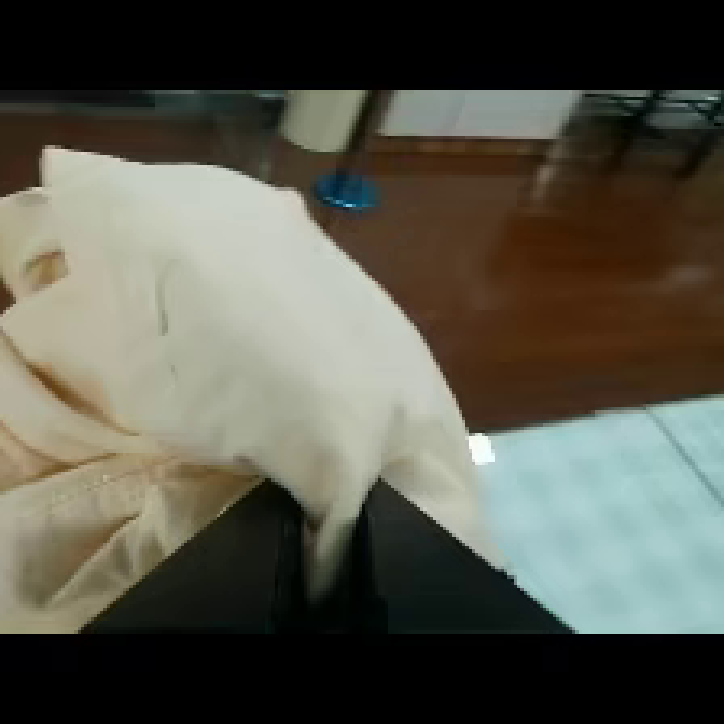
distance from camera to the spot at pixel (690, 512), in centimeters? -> About 89.6 centimeters
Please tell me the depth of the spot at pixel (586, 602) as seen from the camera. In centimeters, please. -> About 77.0 centimeters
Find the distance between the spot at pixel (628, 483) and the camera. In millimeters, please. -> About 903 millimeters
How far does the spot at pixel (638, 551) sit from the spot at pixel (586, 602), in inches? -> About 4.2 inches
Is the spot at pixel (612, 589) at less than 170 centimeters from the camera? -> Yes
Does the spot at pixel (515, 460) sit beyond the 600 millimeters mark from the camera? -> Yes
